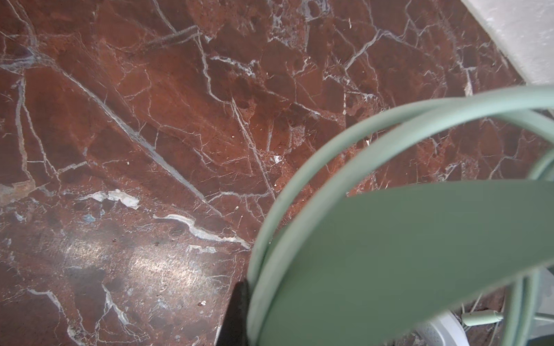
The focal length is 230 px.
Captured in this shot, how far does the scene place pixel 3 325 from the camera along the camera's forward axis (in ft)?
0.678

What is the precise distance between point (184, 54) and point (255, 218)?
202mm

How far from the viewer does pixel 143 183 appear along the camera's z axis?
0.795 ft

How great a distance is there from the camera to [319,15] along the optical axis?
304mm

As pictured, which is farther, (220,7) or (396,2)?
(396,2)

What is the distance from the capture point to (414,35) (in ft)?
1.245

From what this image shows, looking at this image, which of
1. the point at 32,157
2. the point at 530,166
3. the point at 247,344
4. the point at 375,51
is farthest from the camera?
the point at 530,166

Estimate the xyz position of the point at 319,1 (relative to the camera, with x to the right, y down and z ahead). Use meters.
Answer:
(0.054, -0.209, 0.302)

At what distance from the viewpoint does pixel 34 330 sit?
218 millimetres

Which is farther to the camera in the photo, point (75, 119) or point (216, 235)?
point (216, 235)

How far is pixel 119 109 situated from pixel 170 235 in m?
0.141

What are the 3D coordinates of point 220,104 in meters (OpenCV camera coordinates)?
(-0.067, -0.075, 0.266)

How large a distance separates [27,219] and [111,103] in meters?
0.131

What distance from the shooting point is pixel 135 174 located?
0.238 meters

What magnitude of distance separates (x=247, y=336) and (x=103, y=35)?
0.894 ft

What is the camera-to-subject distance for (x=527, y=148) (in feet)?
1.859

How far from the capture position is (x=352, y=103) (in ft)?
1.139

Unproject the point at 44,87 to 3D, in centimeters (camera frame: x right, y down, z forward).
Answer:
(-21.7, -7.5, 19.4)

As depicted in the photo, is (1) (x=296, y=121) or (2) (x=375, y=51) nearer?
(1) (x=296, y=121)

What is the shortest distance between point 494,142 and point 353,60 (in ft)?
1.250

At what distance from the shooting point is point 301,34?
29.7cm

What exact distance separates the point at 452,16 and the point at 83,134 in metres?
0.561

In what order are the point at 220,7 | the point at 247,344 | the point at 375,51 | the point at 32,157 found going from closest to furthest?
the point at 247,344
the point at 32,157
the point at 220,7
the point at 375,51
